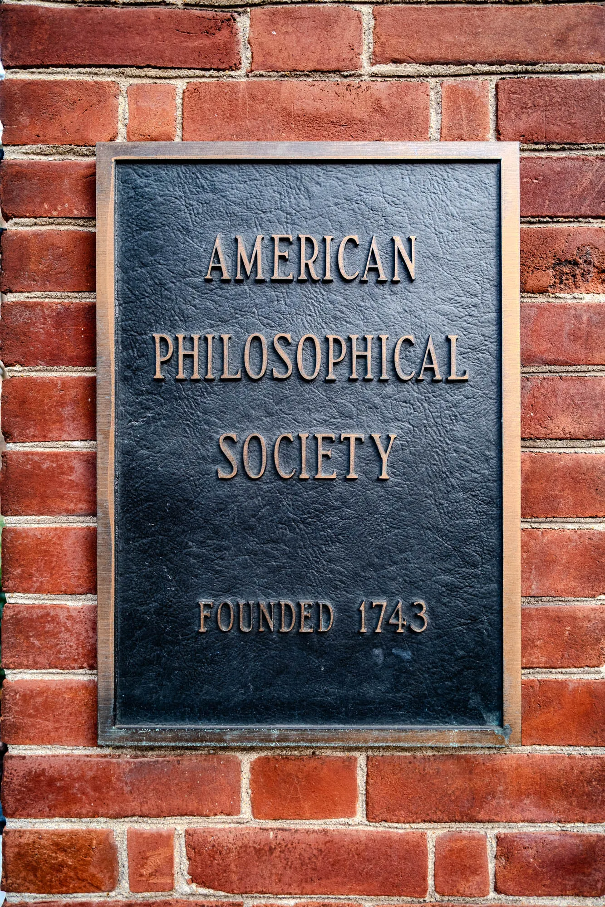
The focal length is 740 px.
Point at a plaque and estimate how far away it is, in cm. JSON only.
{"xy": [306, 441], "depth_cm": 61.4}
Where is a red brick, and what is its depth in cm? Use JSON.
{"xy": [306, 109], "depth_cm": 62.8}
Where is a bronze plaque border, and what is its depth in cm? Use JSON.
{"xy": [509, 450], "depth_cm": 61.6}
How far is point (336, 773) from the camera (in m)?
0.620
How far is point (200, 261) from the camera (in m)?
0.619
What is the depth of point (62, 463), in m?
0.636
